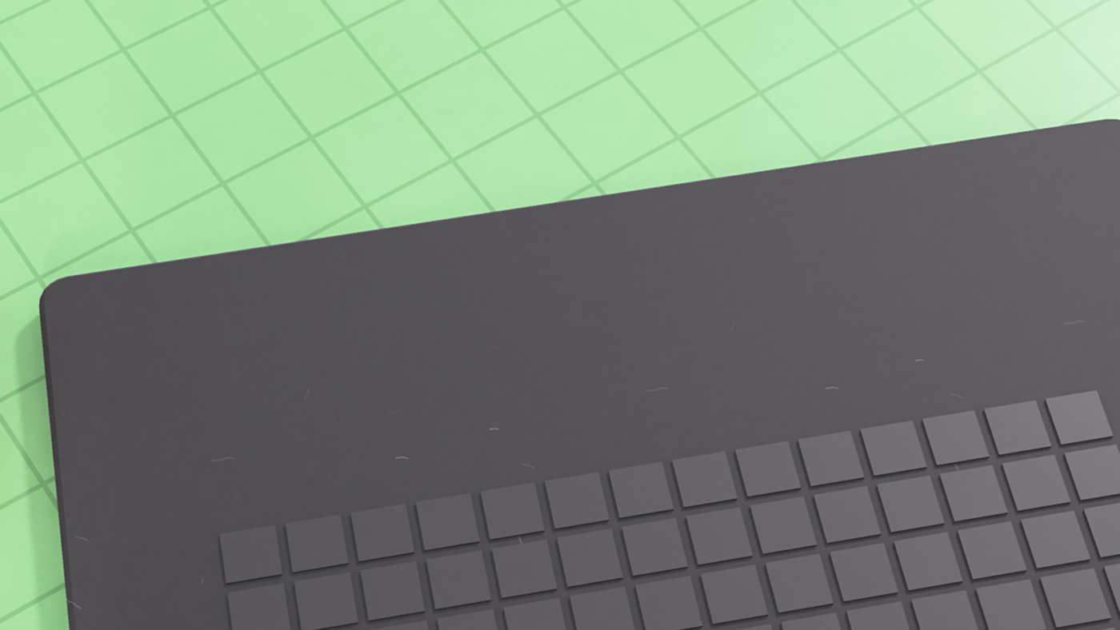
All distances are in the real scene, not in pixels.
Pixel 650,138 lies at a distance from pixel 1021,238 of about 12.4 cm.
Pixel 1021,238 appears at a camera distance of 77.3 cm.
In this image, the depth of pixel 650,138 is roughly 80.8 cm.
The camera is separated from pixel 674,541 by 71.3 cm.
